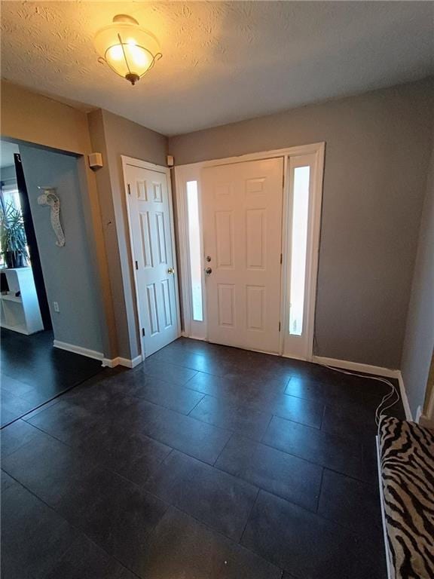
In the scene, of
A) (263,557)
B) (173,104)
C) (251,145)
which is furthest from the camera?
(251,145)

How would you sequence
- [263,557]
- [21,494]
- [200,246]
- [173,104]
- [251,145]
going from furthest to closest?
[200,246], [251,145], [173,104], [21,494], [263,557]

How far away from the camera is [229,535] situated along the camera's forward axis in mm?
1173

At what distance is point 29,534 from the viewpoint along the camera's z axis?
47.3 inches

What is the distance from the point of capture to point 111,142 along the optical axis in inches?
88.8

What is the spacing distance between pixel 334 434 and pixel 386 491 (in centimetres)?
69

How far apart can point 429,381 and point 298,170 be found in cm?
194

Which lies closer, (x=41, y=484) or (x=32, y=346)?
(x=41, y=484)

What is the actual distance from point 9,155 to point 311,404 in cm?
522

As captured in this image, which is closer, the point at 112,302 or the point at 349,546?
the point at 349,546

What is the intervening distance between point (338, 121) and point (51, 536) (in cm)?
328

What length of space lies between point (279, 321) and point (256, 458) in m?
1.44

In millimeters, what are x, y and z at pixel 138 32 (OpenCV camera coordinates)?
(-378, -1236, 1217)

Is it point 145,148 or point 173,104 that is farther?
point 145,148

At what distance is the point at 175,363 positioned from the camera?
2.72 metres

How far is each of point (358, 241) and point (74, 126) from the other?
104 inches

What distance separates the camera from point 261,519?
1229 mm

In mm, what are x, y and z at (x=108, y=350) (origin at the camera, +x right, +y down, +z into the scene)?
(-1146, 639, 2668)

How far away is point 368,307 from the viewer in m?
2.31

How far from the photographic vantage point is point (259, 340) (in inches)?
114

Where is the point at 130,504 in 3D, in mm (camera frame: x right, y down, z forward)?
(-450, 1121, 1320)

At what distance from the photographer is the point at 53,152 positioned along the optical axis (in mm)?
2221

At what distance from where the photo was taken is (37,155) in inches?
103
